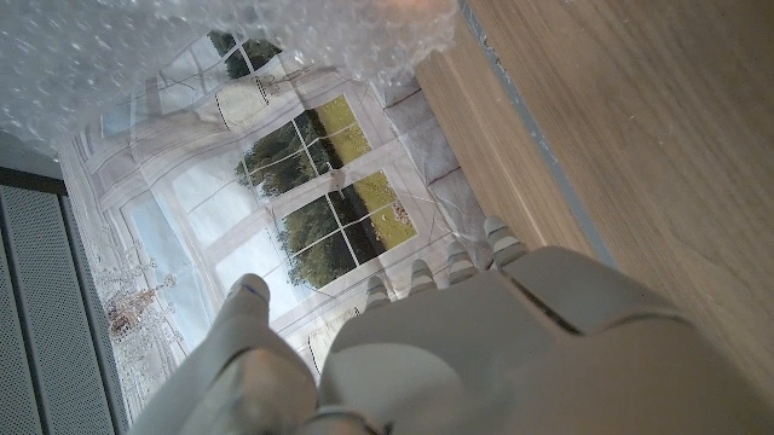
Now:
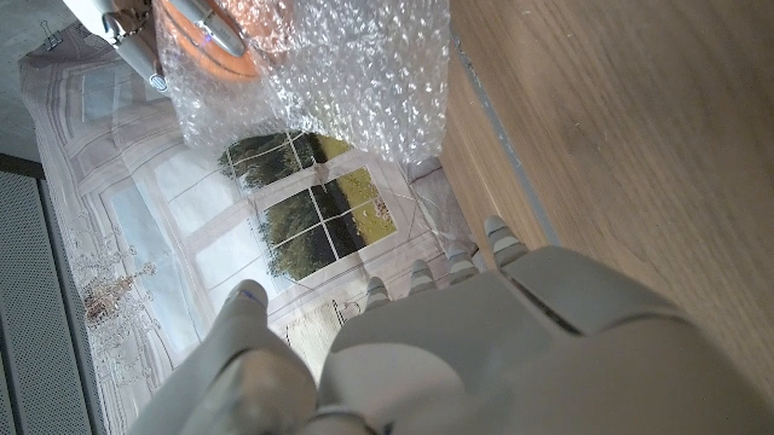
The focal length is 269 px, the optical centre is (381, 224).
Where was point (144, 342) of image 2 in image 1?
[167, 354]
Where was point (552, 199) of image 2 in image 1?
[596, 198]
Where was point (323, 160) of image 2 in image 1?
[339, 165]
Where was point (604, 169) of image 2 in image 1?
[666, 165]
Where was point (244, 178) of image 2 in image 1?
[261, 187]
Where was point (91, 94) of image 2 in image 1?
[109, 111]
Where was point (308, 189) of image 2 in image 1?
[326, 195]
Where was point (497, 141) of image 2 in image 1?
[529, 139]
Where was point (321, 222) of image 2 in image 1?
[339, 229]
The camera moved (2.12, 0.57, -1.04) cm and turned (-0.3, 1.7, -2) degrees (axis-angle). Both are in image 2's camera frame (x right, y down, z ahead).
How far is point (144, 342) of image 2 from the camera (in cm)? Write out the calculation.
Match in image 1: (167, 354)
Lens distortion: small, but non-square pixels can throw off triangulation
Depth: about 56.9 cm
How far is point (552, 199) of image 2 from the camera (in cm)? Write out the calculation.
Match in image 1: (596, 198)
Lens distortion: small
With the camera's turn undone = (596, 198) rotated by (0.3, -1.7, 2) degrees = (584, 204)
Shift in x = 584 - 552 = 32 px
Pixels from centre = 584 - 381 = 203 px
Depth = (focal length * move right - pixels from centre * move ahead) / shift = (269 * 2.12 - 203 * (-1.04)) / 32 = (570.28 - (-211.12)) / 32 = 781.4 / 32 = 24.4 cm
